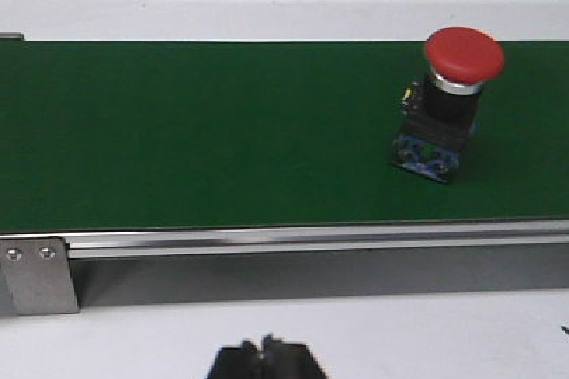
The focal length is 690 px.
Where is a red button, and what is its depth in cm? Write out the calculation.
Position in the image: (464, 56)
Opposite edges: (426, 55), (503, 55)
Size in pixels = 503 - 426 = 77 px
Actual size ≈ 3.9 cm
Distance from the camera = focal length · actual size / size in pixels = 690 · 3.9 / 77 = 34.9 cm
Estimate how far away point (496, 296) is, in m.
0.425
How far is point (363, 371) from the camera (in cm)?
38.8
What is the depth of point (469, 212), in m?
0.371
